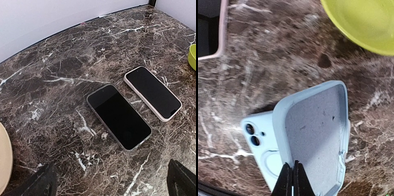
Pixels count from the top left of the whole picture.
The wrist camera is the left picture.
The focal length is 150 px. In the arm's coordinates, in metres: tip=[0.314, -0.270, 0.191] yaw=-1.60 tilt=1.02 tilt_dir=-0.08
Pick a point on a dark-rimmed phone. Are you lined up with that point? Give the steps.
Dark-rimmed phone: pixel (119, 117)
Spot straight below the gripper: (103, 178)
Offset right in the image ≈ 0.030 m
Offset up in the image ≈ 0.122 m
Image right, in the arm's axes = (cos(yaw), sin(yaw)) = (cos(-1.60), sin(-1.60)) = (-0.029, -1.000)
Image up, in the arm's axes = (-sin(yaw), cos(yaw)) = (1.000, -0.029)
Move = offset right × image right + offset up × image up = 0.030 × (-0.029, -1.000) + 0.122 × (1.000, -0.029) = (0.121, -0.034) m
New position = tip + move = (0.314, -0.270) + (0.121, -0.034) = (0.435, -0.304) m
Distance to move = √(0.121² + (-0.034)²) = 0.126 m
Lined up (within 0.02 m)? 0.126 ≥ 0.02, so no
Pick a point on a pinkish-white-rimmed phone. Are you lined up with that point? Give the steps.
Pinkish-white-rimmed phone: pixel (153, 93)
Spot straight below the gripper: (103, 178)
Offset right in the image ≈ 0.113 m
Offset up in the image ≈ 0.181 m
Image right, in the arm's axes = (cos(yaw), sin(yaw)) = (cos(-1.60), sin(-1.60)) = (-0.029, -1.000)
Image up, in the arm's axes = (-sin(yaw), cos(yaw)) = (1.000, -0.029)
Move = offset right × image right + offset up × image up = 0.113 × (-0.029, -1.000) + 0.181 × (1.000, -0.029) = (0.178, -0.118) m
New position = tip + move = (0.314, -0.270) + (0.178, -0.118) = (0.492, -0.388) m
Distance to move = √(0.178² + (-0.118)²) = 0.214 m
Lined up (within 0.02 m)? 0.214 ≥ 0.02, so no
